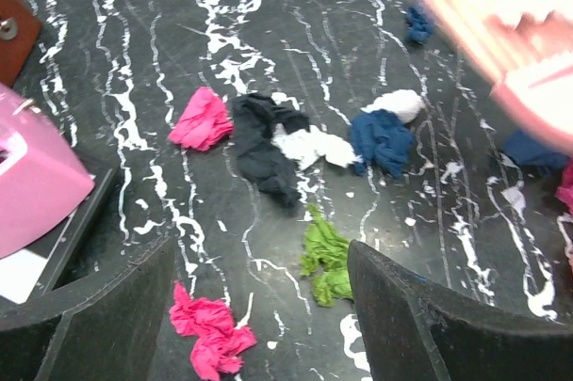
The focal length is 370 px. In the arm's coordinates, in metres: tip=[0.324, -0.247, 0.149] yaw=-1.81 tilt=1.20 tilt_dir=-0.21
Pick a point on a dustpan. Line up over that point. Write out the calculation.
Dustpan: at (526, 59)
Going straight down, the gripper lands at: (272, 285)
Gap right in the image: about 0.117 m
Gap up in the image: about 0.081 m
Image right, in the arm's axes = (cos(yaw), sin(yaw)) = (cos(-1.81), sin(-1.81)) = (-0.237, -0.972)
Image up, in the arm's axes = (-sin(yaw), cos(yaw)) = (0.972, -0.237)
Move = gap right * image right + gap up * image up = 0.117 * (-0.237, -0.972) + 0.081 * (0.972, -0.237) = (0.051, -0.133) m
Goal = tip + move = (0.324, -0.247) + (0.051, -0.133) = (0.375, -0.380) m
Length of the move = sqrt(0.051^2 + (-0.133)^2) = 0.142 m
Lined up before moving (within 0.02 m)? 0.142 >= 0.02, so no
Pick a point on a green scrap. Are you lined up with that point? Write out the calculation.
Green scrap: at (326, 247)
Going straight down, the gripper lands at: (272, 285)
Gap right in the image: about 0.040 m
Gap up in the image: about 0.026 m
Image right, in the arm's axes = (cos(yaw), sin(yaw)) = (cos(-1.81), sin(-1.81)) = (-0.237, -0.972)
Image up, in the arm's axes = (-sin(yaw), cos(yaw)) = (0.972, -0.237)
Move = gap right * image right + gap up * image up = 0.040 * (-0.237, -0.972) + 0.026 * (0.972, -0.237) = (0.016, -0.045) m
Goal = tip + move = (0.324, -0.247) + (0.016, -0.045) = (0.340, -0.292) m
Length of the move = sqrt(0.016^2 + (-0.045)^2) = 0.048 m
Lined up (within 0.02 m)? 0.048 >= 0.02, so no
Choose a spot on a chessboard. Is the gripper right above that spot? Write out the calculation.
Chessboard: at (2, 283)
Going straight down, the gripper lands at: (272, 285)
Gap right in the image: about -0.199 m
Gap up in the image: about -0.001 m
Image right, in the arm's axes = (cos(yaw), sin(yaw)) = (cos(-1.81), sin(-1.81)) = (-0.237, -0.972)
Image up, in the arm's axes = (-sin(yaw), cos(yaw)) = (0.972, -0.237)
Move = gap right * image right + gap up * image up = -0.199 * (-0.237, -0.972) + (-0.001) * (0.972, -0.237) = (0.046, 0.194) m
Goal = tip + move = (0.324, -0.247) + (0.046, 0.194) = (0.370, -0.053) m
Length of the move = sqrt(0.046^2 + 0.194^2) = 0.199 m
Lined up (within 0.02 m)? 0.199 >= 0.02, so no
